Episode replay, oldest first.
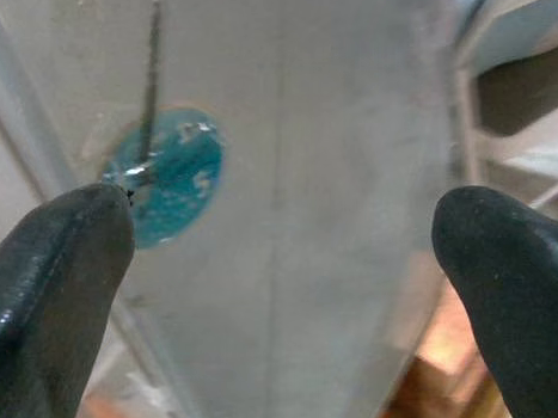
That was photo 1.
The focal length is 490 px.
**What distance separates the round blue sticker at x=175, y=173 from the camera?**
24.8 centimeters

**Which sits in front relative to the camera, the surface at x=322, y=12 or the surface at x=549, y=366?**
The surface at x=549, y=366

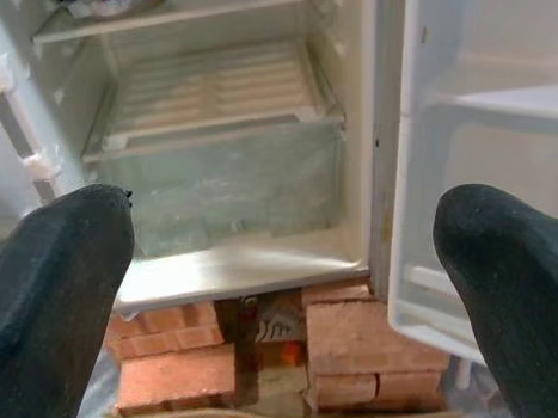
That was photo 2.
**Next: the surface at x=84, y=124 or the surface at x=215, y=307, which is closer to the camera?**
The surface at x=84, y=124

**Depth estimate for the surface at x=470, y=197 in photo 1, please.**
9.4 centimeters

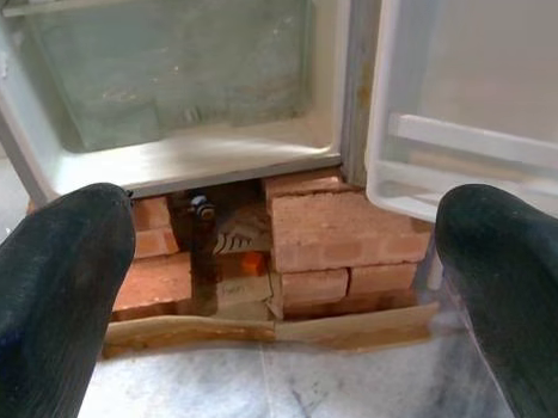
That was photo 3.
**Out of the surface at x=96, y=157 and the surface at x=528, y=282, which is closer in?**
The surface at x=528, y=282

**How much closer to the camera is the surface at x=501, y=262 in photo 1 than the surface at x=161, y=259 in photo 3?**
70.2 centimeters

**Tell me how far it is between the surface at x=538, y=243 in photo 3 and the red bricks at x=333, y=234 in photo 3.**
58.2 centimeters

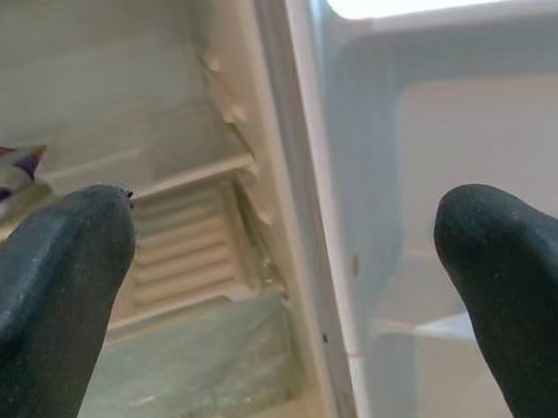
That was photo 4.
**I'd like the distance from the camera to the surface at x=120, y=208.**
9.1 centimeters

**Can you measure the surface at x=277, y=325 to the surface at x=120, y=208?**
56.9 centimeters

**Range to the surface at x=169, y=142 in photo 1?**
23.9 centimeters

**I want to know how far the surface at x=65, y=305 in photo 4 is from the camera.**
6.8 centimeters

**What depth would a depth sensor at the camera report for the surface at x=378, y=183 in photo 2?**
61.8 centimeters

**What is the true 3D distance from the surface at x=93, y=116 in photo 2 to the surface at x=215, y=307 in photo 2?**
37.0 centimeters

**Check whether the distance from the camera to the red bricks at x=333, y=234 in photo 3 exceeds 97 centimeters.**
No

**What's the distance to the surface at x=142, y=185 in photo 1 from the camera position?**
23.4 centimeters

